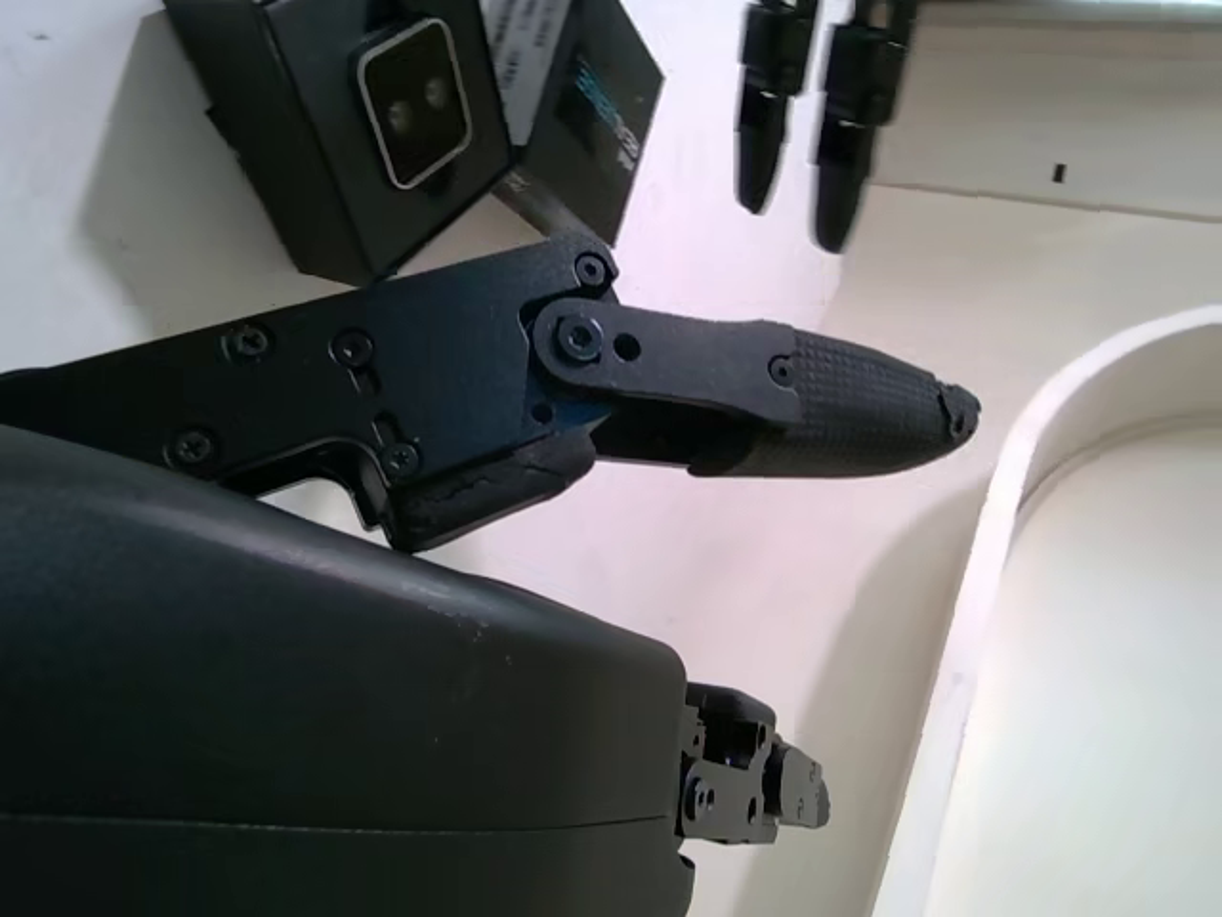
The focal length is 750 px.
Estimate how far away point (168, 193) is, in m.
0.21
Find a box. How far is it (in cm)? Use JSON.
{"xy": [302, 77], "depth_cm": 20.0}
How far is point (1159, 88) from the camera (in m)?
1.04
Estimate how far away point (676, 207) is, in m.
0.53
